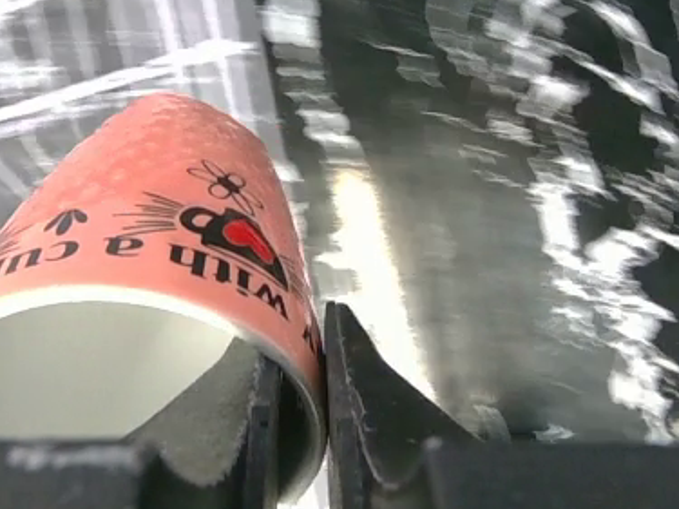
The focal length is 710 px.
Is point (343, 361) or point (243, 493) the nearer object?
point (243, 493)

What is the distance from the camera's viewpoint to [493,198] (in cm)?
35.2

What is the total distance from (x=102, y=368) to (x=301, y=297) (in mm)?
53

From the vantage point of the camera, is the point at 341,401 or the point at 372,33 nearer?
the point at 341,401

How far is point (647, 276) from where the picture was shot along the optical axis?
332 millimetres

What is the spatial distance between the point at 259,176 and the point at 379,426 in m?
0.080

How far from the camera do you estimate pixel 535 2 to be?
32.3 centimetres

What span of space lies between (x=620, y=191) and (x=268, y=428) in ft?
0.910

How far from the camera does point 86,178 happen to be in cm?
12.7

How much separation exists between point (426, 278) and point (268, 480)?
285 mm

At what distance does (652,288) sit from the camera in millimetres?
333

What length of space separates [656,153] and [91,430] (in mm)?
270

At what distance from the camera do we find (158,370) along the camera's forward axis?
0.159 m

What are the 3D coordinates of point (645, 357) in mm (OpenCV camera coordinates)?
(144, 48, 341)

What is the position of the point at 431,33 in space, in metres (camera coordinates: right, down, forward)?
(0.045, -0.108, 0.344)

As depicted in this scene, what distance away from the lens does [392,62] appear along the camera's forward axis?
0.355 meters

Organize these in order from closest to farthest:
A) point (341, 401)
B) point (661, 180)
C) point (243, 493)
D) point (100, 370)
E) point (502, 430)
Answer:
point (243, 493) → point (341, 401) → point (100, 370) → point (661, 180) → point (502, 430)

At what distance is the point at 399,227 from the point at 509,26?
0.113 metres

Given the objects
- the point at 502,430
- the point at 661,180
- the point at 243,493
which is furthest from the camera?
the point at 502,430

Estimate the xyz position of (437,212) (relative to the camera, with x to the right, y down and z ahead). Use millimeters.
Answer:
(50, -22, 364)

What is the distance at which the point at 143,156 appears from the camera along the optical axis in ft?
0.438

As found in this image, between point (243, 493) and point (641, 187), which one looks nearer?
point (243, 493)

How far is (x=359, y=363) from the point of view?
0.349 ft
